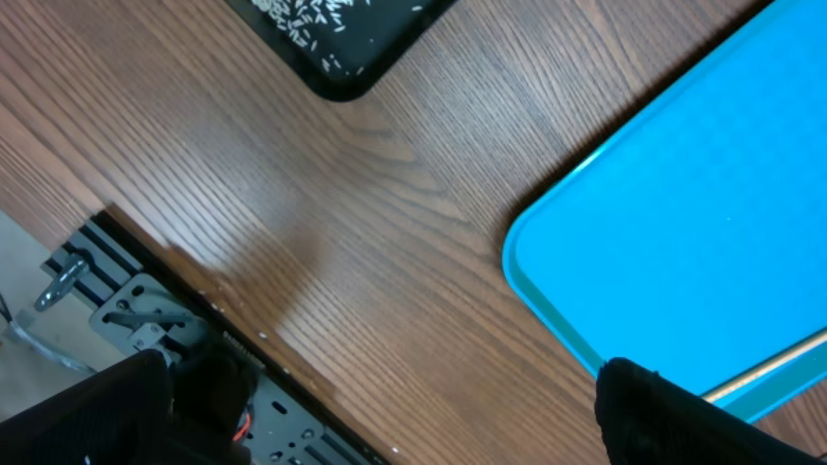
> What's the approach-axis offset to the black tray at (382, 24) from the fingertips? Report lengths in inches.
9.9 inches or so.
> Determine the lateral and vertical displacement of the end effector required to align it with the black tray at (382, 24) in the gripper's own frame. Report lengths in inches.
Move 0.1 inches left and 2.2 inches up.
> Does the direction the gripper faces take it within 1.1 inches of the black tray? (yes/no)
No
